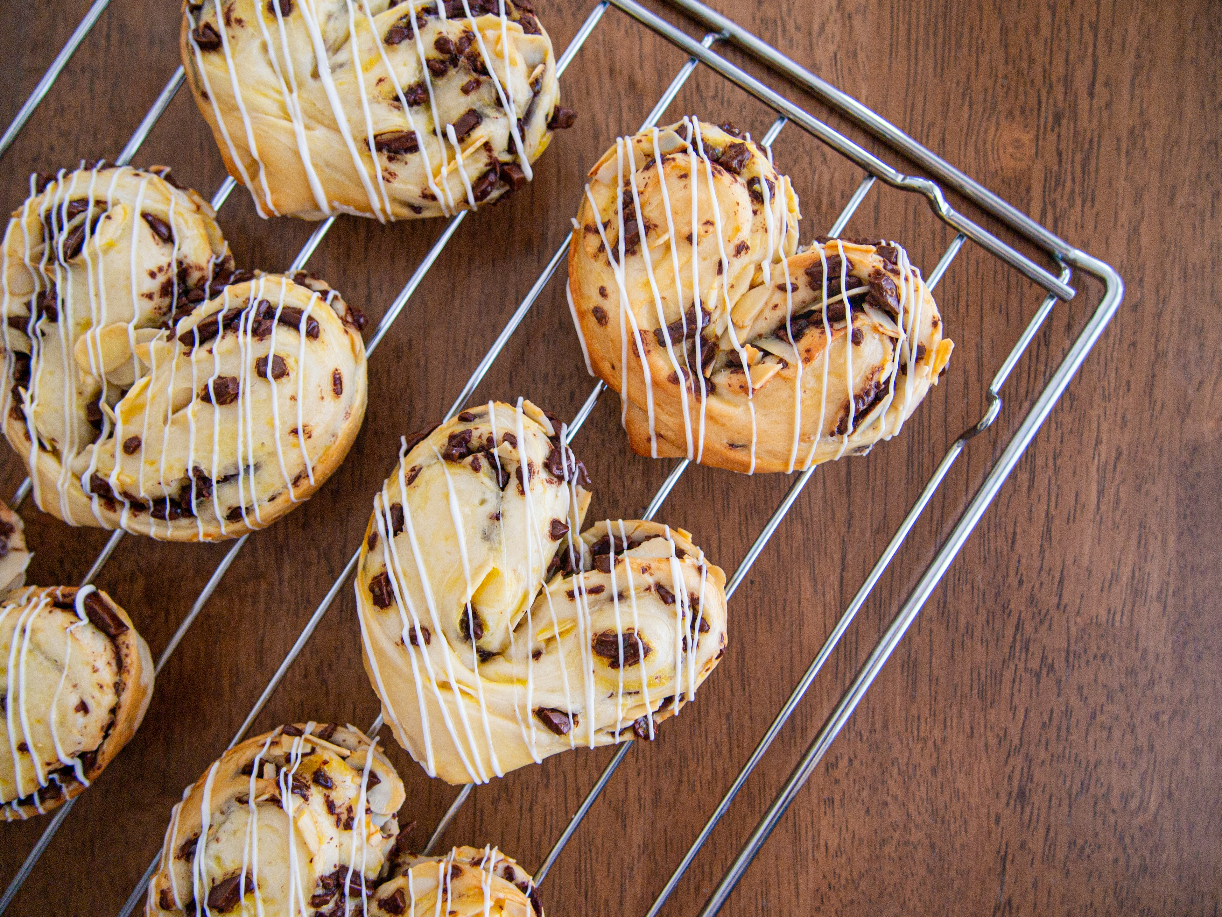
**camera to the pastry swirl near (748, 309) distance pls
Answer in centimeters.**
Roughly 26.5 centimeters.

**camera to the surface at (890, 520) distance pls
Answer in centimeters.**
Roughly 29.9 centimeters.

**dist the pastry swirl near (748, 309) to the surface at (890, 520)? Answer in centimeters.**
Roughly 8.1 centimeters.

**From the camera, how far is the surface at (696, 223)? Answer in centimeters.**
Roughly 25.5 centimeters.

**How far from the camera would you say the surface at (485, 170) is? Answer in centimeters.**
Roughly 27.1 centimeters.

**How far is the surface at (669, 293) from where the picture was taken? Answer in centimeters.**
Roughly 25.9 centimeters.

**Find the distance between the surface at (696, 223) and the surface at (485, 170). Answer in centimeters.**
Roughly 6.0 centimeters.

